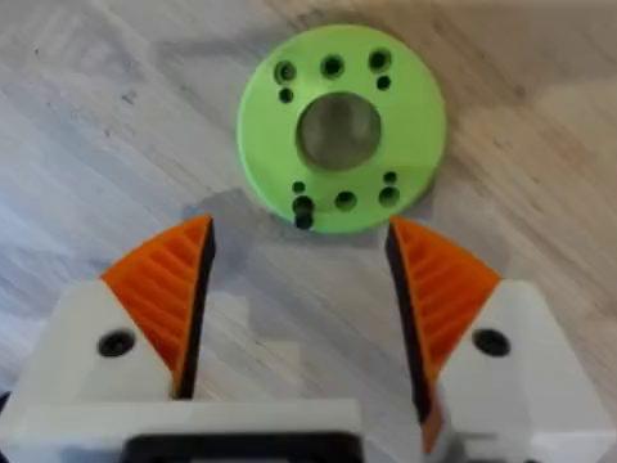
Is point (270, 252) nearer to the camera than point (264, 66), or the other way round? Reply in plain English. Point (264, 66), by the look of it.
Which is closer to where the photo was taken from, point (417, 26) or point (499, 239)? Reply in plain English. Looks like point (417, 26).
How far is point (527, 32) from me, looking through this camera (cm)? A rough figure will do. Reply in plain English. The depth is 20 cm.
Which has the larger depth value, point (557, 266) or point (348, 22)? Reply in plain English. point (557, 266)
